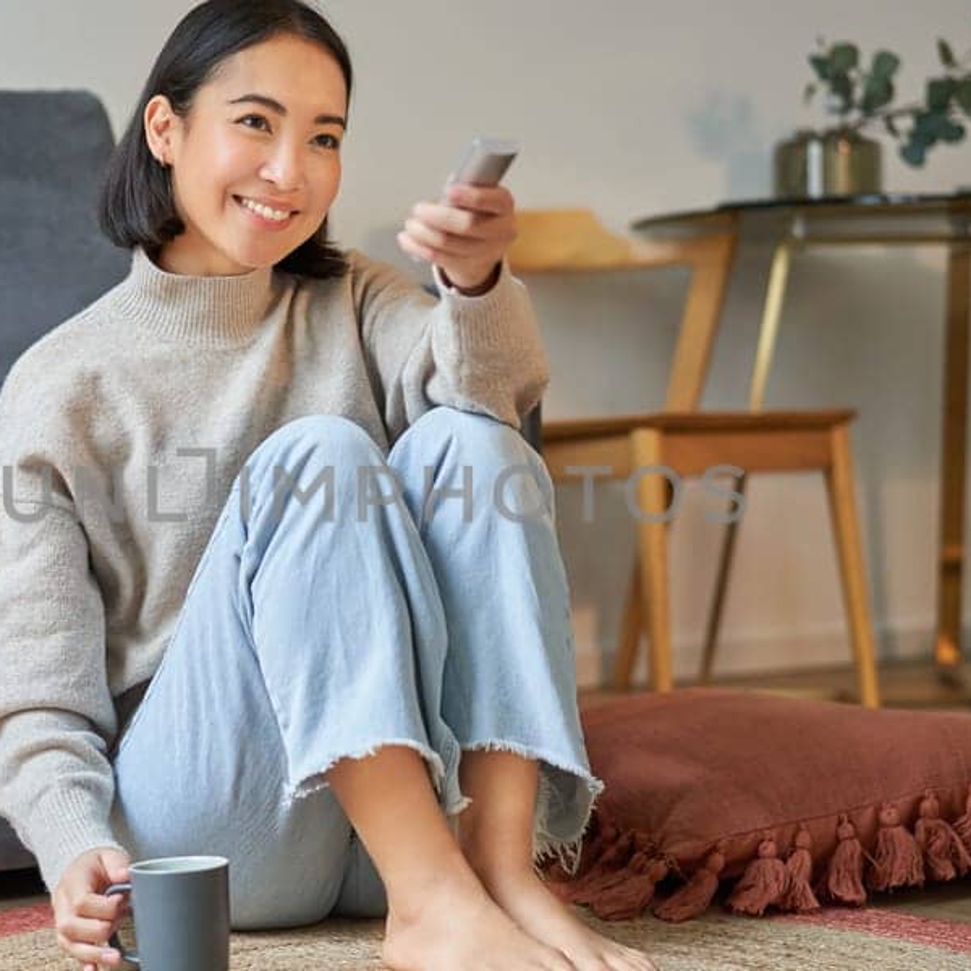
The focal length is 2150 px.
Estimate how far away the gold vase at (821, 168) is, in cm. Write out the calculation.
Edges: (771, 164), (884, 164)
True span ~ 17.0 cm
Span in the image = 884 - 771 = 113 px
Distance from the camera = focal length * true span / span in the image = 2150 * 17.0 / 113 = 323.5 cm
